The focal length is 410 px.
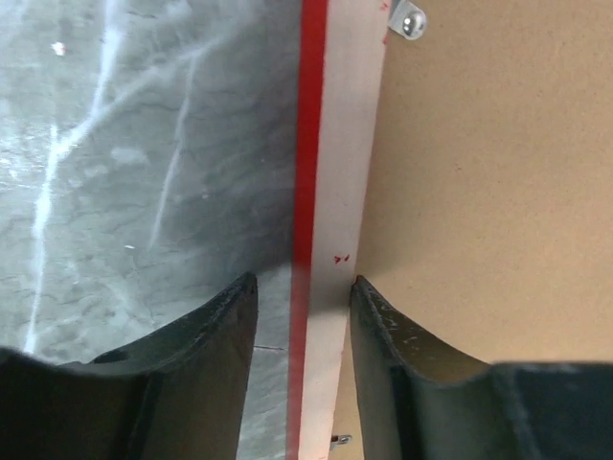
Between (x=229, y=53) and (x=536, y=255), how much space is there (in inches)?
5.90

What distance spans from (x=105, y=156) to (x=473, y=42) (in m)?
0.107

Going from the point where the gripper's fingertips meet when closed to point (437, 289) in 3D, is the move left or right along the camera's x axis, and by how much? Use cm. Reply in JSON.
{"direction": "right", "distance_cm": 5.6}

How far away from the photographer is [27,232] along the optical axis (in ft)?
0.389

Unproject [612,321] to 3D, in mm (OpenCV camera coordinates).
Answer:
(178, 53, 232)

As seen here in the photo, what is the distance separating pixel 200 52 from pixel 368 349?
0.083 metres

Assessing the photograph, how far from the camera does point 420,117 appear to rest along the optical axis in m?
0.124

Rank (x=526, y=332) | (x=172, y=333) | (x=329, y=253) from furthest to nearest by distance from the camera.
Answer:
(x=526, y=332) > (x=329, y=253) > (x=172, y=333)

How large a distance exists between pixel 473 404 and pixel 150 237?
0.375 ft

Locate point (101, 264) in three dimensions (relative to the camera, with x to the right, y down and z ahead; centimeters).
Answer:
(-6.4, 1.1, 13.1)

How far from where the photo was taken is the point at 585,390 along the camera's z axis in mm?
32

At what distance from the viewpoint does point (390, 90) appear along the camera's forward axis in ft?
0.381

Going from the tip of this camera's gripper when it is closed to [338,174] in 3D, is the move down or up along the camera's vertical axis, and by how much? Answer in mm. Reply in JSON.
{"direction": "up", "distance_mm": 34}

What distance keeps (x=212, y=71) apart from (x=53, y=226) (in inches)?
2.50

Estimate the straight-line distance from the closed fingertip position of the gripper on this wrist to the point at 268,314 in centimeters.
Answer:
2.6

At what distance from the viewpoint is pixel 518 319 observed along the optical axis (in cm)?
20.2

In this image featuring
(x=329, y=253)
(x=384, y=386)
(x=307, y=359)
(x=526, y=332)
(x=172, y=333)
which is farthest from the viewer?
(x=526, y=332)

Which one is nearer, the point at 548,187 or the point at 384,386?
the point at 384,386

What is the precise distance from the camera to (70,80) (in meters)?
0.101

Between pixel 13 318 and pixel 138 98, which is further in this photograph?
pixel 13 318

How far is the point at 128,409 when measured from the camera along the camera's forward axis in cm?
5.0

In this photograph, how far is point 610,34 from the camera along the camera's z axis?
0.125 metres

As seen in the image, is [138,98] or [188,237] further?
[188,237]

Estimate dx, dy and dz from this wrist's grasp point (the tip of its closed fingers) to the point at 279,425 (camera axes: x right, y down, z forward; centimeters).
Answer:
(-1.3, 8.2, 6.3)

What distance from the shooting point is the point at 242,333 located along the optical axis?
0.116 meters

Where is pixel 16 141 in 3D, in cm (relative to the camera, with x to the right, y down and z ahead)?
(-7.3, -2.2, 10.5)

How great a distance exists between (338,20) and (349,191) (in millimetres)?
44
